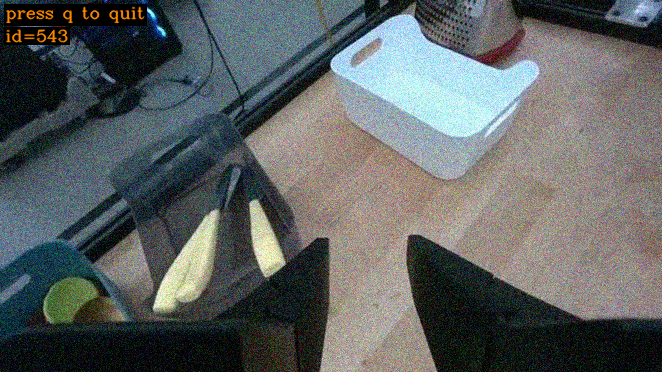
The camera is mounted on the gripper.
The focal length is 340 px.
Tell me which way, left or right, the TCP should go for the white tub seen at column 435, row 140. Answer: Right
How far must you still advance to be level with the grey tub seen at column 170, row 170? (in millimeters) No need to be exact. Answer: Approximately 275mm
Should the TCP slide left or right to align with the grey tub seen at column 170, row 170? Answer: Left
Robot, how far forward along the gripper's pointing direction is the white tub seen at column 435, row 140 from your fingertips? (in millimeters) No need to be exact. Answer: Approximately 224mm
